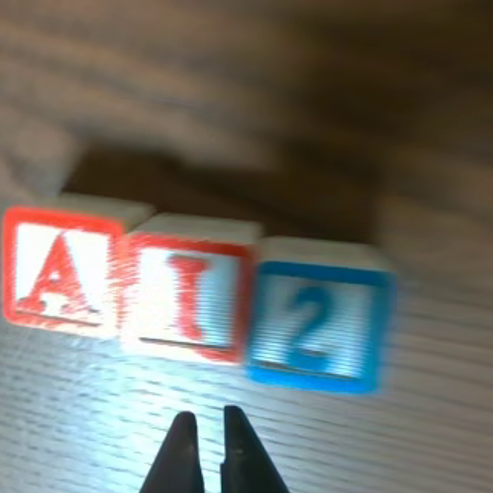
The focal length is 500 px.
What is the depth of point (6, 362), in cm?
16.1
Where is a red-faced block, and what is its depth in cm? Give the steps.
Position in the image: (190, 261)
Endpoints: (130, 281), (250, 294)
Span in the image = sqrt((250 - 130)**2 + (294 - 281)**2) = 121 px
True span ~ 2.8 cm
Distance = focal length * true span / span in the image = 500 * 2.8 / 121 = 11.6 cm
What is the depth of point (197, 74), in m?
0.131
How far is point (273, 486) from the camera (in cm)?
6.5
